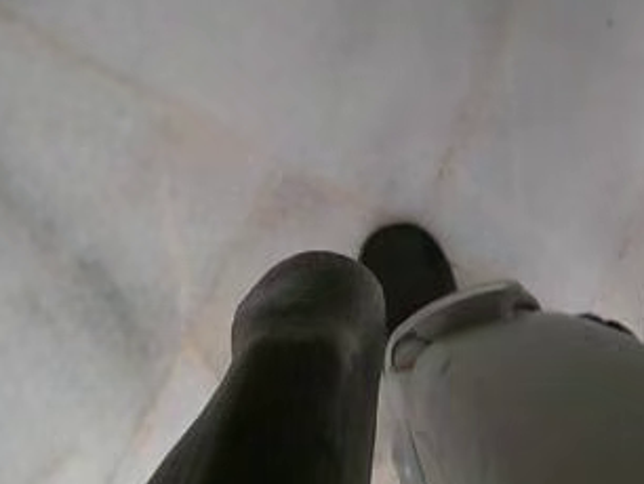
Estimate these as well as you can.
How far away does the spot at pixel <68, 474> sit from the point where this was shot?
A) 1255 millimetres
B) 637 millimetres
B
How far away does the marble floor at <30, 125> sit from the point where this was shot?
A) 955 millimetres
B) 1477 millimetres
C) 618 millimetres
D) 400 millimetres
C
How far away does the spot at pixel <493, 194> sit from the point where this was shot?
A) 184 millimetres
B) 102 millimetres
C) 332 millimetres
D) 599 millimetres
D
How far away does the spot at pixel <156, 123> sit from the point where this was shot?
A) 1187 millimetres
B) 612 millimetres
B
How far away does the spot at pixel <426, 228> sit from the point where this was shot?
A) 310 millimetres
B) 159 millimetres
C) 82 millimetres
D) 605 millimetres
D
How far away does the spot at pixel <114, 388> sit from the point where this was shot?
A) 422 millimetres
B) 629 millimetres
B
